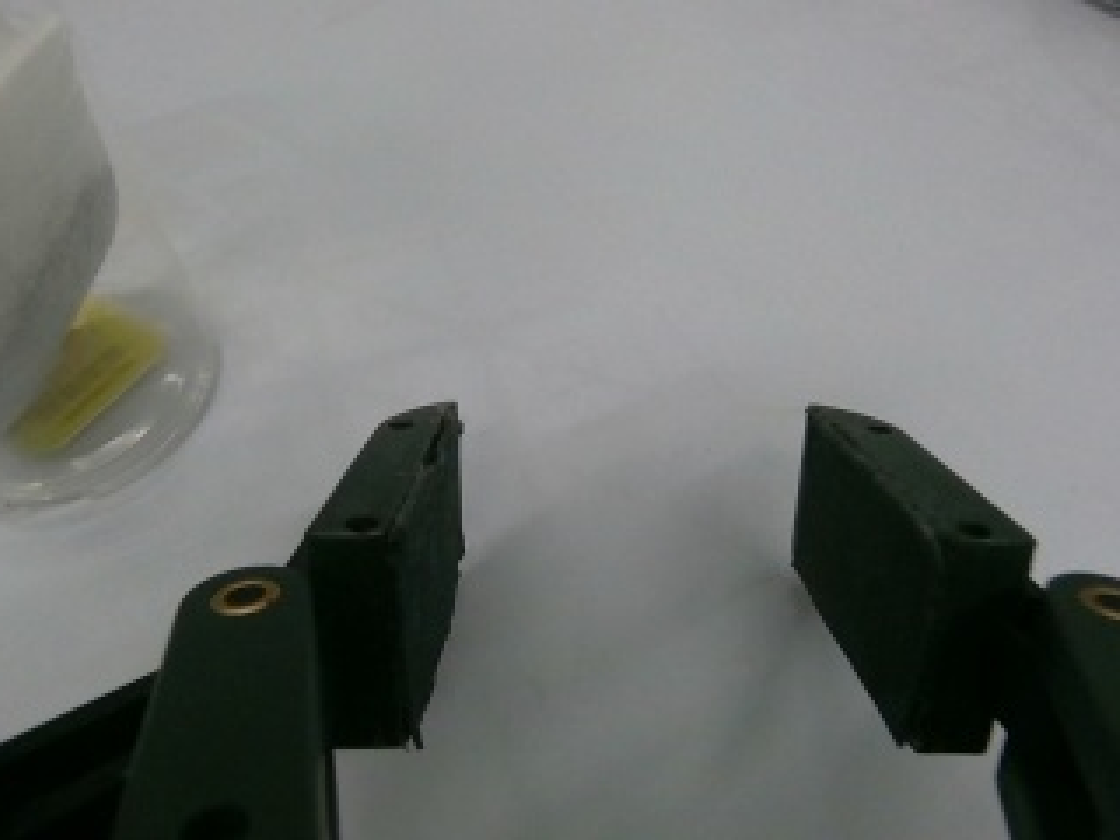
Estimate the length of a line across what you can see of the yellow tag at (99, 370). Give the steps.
True size ~ 2.9 cm
Endpoints: (54, 450), (131, 316)
Apparent size = sqrt((131 - 54)**2 + (450 - 316)**2) = 155 px
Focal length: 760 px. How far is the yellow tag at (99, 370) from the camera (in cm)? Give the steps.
Depth = focal length * true size / apparent size = 760 * 2.9 / 155 = 14.2 cm
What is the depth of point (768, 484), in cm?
12.3
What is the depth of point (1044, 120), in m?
0.172
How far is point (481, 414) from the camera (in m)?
0.132
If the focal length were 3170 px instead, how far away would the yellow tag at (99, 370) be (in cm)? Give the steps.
Depth = focal length * true size / apparent size = 3170 * 2.9 / 155 = 59.3 cm
